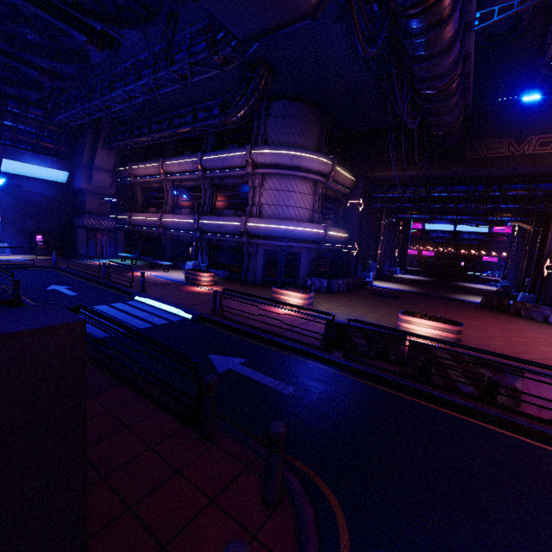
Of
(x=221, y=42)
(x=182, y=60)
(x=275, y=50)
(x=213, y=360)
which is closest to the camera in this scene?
(x=213, y=360)

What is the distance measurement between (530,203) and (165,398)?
90.5 feet

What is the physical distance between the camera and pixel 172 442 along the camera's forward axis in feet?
14.7

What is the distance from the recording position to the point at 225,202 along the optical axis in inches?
846

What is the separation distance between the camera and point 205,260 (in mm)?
22578

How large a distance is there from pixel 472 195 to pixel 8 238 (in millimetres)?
38649

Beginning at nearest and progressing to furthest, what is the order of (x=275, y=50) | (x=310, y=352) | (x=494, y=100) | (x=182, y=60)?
(x=310, y=352) < (x=182, y=60) < (x=275, y=50) < (x=494, y=100)

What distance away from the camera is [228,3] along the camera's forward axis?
4.83 m

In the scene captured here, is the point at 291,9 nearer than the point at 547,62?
Yes

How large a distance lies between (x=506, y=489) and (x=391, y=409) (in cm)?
221

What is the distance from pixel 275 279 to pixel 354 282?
249 inches

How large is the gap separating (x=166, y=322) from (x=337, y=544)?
9.14 m

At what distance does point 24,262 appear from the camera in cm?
2064

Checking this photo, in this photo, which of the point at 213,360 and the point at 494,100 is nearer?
the point at 213,360

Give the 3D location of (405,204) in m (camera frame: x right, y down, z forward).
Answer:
(12.14, -6.65, 25.81)

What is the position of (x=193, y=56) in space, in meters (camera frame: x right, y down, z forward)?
(-3.20, -8.54, 10.73)

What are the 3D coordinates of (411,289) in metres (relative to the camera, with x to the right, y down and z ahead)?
(12.15, 1.20, 24.69)

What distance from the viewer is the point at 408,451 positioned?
5.04 meters

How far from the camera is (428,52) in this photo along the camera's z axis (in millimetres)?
9953

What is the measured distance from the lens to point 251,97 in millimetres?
15156

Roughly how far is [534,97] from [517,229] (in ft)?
68.2

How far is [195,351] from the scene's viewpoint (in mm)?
8430

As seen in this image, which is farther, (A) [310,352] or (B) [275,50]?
(B) [275,50]
